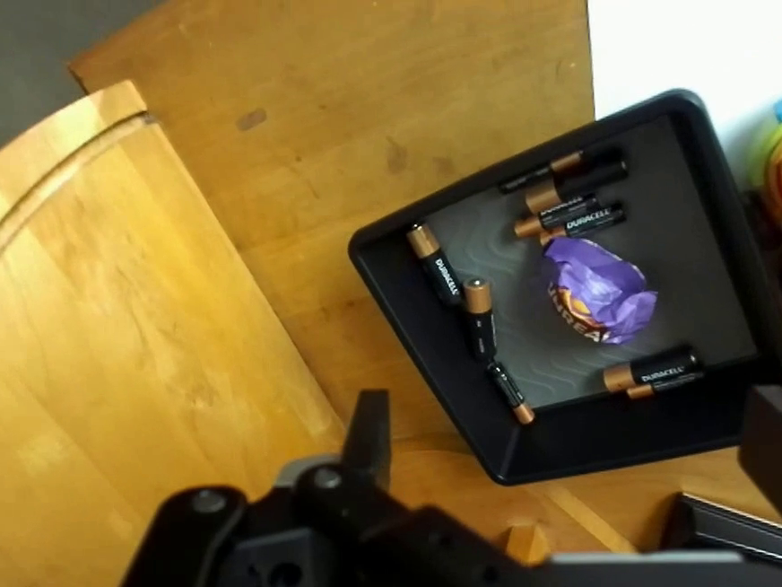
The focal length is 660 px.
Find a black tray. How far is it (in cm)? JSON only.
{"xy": [596, 432], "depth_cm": 36.5}
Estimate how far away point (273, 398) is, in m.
0.413
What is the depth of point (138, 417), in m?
0.327
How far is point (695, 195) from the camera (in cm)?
29.5
